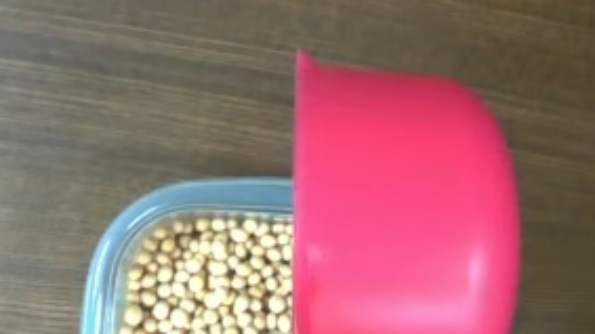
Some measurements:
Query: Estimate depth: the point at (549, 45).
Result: 37.6 cm
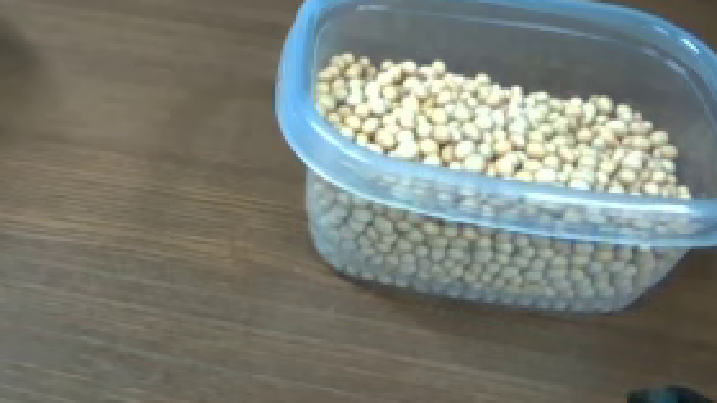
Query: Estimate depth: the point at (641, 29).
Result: 33.3 cm
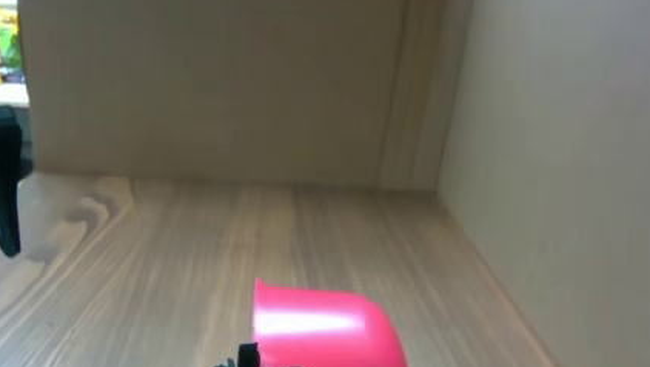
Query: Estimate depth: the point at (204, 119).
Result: 91.0 cm
